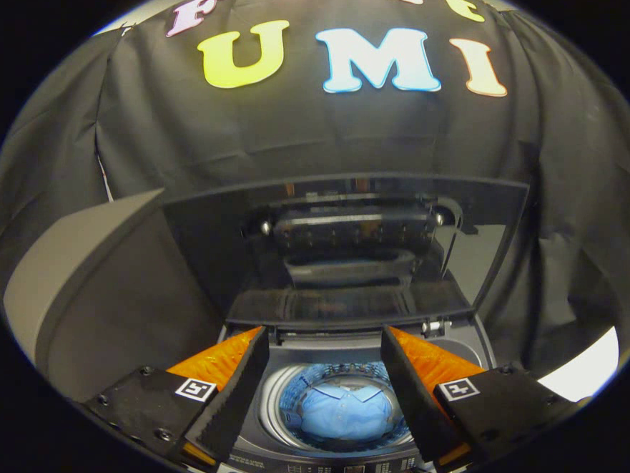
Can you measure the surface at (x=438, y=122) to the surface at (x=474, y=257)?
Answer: around 54.6 cm
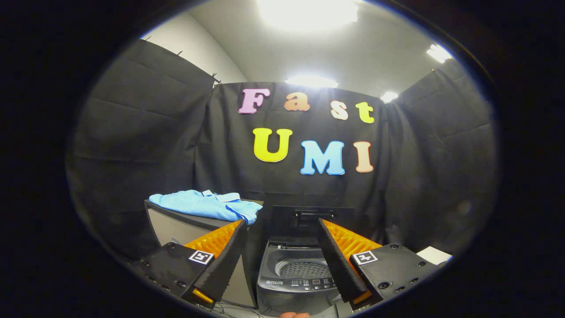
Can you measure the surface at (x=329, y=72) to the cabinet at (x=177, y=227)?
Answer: around 254.2 cm
